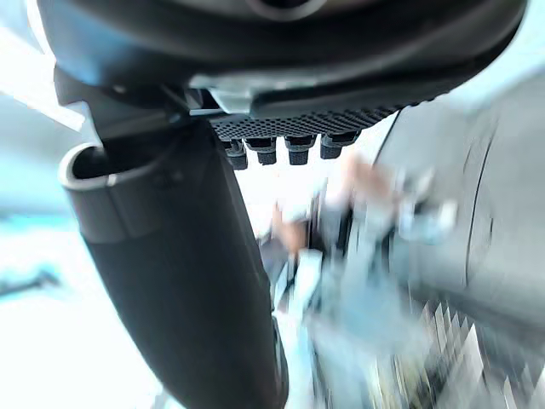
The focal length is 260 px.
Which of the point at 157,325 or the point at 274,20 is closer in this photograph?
the point at 274,20

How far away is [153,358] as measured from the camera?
0.065 meters

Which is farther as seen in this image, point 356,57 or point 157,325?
point 157,325

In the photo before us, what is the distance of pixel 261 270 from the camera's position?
7.8 cm

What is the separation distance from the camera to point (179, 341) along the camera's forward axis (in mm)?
63

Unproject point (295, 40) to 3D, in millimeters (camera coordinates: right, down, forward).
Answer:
(2, -22, 34)

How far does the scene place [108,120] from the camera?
46mm

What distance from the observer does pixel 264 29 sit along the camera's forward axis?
0.106ft

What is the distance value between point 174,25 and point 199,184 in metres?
0.029

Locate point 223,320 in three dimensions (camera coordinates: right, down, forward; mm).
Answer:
(-13, 28, 65)

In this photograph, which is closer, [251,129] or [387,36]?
[387,36]

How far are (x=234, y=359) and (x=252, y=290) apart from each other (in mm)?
20

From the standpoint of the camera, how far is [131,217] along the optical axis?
52 millimetres

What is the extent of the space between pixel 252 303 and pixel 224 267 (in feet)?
0.049

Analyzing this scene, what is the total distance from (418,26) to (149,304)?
0.071 metres

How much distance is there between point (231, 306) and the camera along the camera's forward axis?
0.065 meters

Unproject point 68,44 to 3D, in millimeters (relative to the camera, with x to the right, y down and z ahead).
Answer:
(-28, -22, 34)

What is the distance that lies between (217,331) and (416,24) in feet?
0.234

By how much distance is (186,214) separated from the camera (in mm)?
55

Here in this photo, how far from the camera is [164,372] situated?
0.066 meters

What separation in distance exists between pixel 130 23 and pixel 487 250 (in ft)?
4.161
